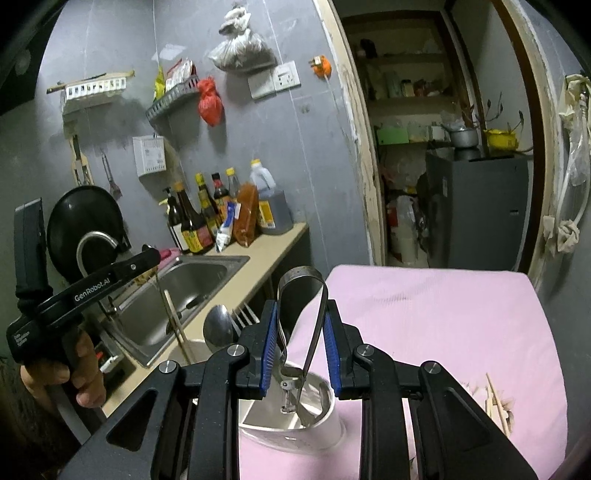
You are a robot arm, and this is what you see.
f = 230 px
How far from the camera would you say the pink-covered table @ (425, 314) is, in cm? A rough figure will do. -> About 32 centimetres.
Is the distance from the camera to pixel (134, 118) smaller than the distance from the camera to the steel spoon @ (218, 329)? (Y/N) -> N.
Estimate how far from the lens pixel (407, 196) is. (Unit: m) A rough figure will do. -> About 1.54 metres.
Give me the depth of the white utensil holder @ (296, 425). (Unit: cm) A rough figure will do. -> About 21 centimetres.
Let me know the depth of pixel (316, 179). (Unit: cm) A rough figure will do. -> About 71 centimetres.
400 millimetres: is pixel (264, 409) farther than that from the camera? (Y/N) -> N.
